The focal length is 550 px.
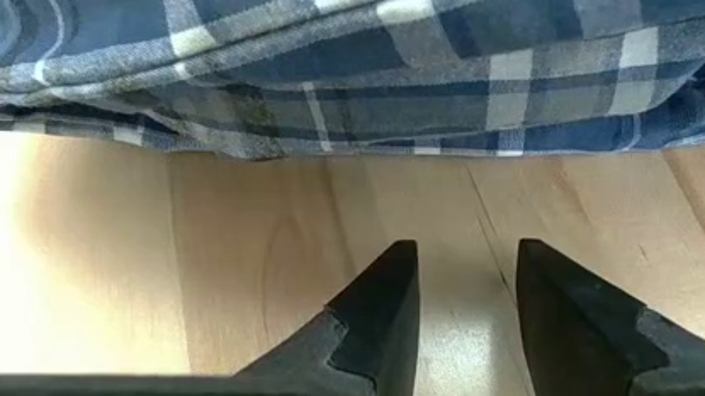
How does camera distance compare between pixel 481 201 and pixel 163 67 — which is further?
pixel 481 201

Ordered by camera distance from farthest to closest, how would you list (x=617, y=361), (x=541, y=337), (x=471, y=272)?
(x=471, y=272), (x=541, y=337), (x=617, y=361)

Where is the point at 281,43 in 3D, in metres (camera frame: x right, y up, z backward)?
(-0.008, 0.019, -0.067)

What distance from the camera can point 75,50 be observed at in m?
0.082

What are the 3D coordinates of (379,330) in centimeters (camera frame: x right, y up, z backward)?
(0.4, -1.7, -7.0)

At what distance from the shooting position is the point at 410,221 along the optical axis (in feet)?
0.446

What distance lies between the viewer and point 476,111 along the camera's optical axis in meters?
0.088

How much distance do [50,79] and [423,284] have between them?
0.278ft

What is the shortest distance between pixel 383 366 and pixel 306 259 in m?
0.072

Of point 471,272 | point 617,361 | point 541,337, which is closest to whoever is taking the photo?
point 617,361

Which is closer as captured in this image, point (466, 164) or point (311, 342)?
point (311, 342)

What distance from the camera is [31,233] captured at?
14.6 centimetres

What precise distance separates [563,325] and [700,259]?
0.072 metres

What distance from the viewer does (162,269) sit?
5.46 inches

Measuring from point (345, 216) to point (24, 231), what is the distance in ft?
0.265

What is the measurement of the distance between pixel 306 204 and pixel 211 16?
0.249 feet

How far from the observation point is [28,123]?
0.106 m

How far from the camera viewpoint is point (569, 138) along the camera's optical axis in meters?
0.115

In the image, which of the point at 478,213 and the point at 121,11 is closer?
the point at 121,11

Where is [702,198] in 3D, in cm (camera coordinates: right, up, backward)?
(8.8, 0.0, -13.0)

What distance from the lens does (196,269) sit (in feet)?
0.452

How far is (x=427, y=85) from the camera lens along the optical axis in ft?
0.280

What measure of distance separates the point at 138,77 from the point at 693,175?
12.9cm
